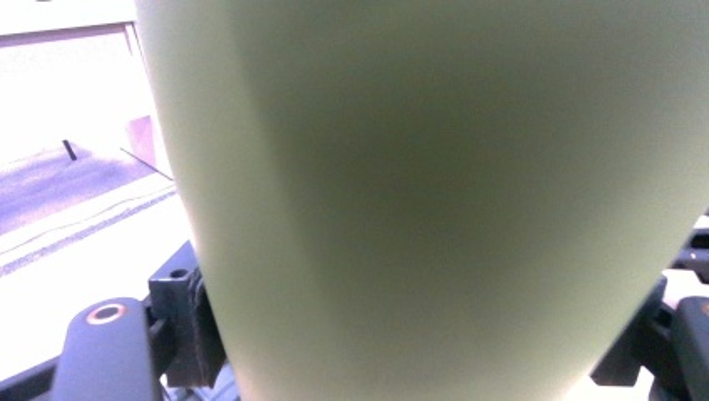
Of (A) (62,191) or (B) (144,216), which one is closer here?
(B) (144,216)

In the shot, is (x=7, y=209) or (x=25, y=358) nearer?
(x=25, y=358)

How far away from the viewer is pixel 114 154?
1973 millimetres

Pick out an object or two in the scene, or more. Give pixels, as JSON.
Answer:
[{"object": "green bottle", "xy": [418, 191]}]

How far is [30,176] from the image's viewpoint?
1.783 meters

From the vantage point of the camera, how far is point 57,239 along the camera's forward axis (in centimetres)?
141.0

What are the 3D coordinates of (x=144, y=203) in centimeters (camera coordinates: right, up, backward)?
(-94.2, -1.0, -162.0)

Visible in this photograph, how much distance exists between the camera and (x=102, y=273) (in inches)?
13.85

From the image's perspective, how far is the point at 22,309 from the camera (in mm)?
315

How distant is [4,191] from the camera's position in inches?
65.79

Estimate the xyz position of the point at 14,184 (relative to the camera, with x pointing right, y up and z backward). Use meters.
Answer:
(-1.621, 0.078, -1.716)

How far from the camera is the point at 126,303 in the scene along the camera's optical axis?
0.070m

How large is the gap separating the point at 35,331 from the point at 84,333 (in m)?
0.327

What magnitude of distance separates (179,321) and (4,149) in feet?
5.719

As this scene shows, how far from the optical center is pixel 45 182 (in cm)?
173.8

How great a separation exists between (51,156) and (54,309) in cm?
217.1

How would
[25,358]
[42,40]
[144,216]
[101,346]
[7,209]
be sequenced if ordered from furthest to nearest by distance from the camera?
[7,209] → [42,40] → [144,216] → [25,358] → [101,346]

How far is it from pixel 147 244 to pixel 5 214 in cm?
170.2
